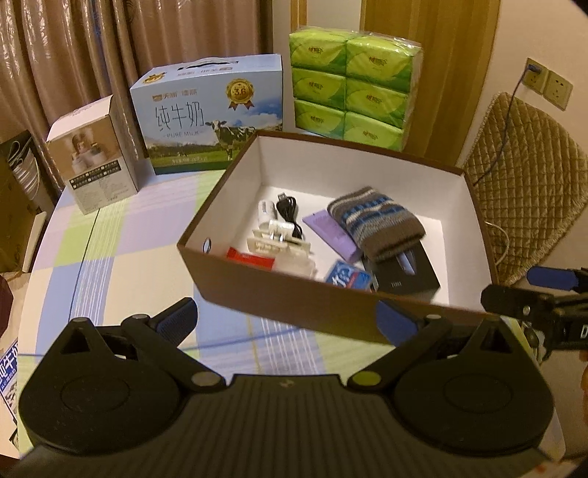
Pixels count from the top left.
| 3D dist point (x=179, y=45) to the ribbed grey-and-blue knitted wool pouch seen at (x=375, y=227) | 122.7 cm |
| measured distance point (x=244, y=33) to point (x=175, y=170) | 97.8 cm |
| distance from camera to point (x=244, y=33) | 104.3 cm |
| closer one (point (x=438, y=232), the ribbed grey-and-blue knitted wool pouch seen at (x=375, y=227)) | the ribbed grey-and-blue knitted wool pouch seen at (x=375, y=227) |
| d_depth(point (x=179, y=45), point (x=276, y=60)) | 54.3 cm |
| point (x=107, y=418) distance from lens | 3.9 cm |
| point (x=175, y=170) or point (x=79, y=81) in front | point (x=175, y=170) |
